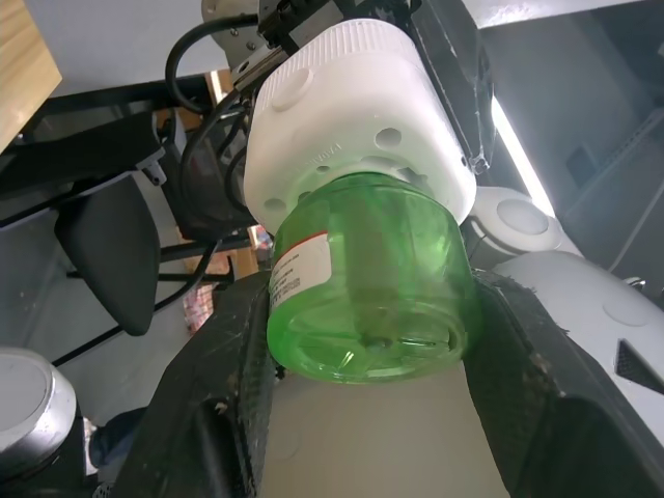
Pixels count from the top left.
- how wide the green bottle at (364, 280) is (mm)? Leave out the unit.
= 39
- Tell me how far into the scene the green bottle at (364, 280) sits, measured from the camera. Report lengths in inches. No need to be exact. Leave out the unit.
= 3
